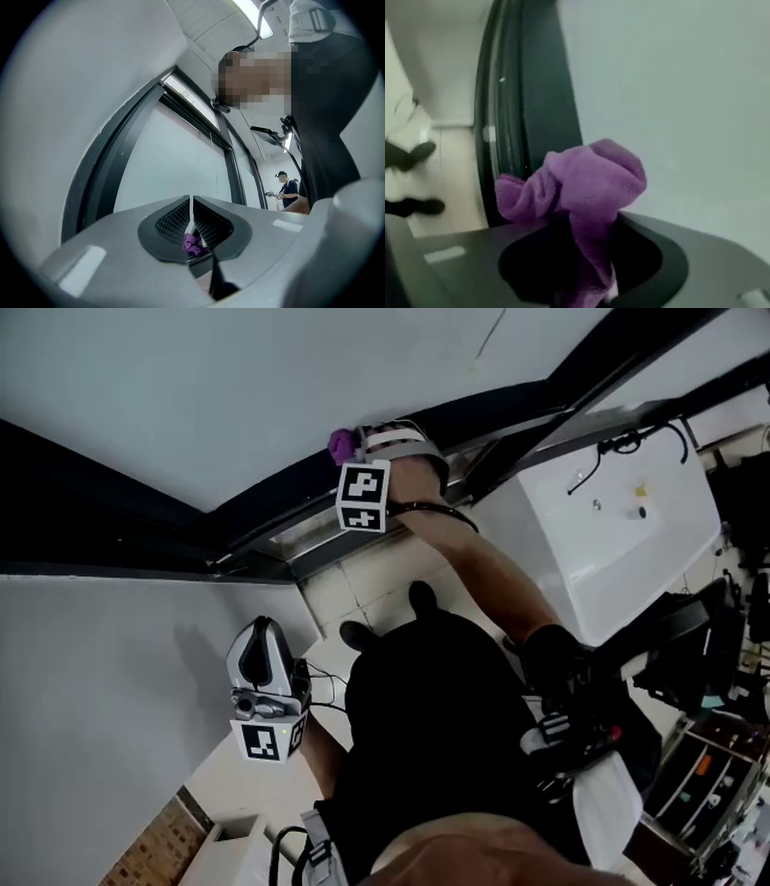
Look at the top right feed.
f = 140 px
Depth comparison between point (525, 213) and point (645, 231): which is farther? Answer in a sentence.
Given point (525, 213) and point (645, 231), the farther one from the lens is point (525, 213).
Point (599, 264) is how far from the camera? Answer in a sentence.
Point (599, 264) is at a depth of 87 mm.
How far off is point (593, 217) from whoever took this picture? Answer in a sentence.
From the lens, point (593, 217) is about 86 mm away.
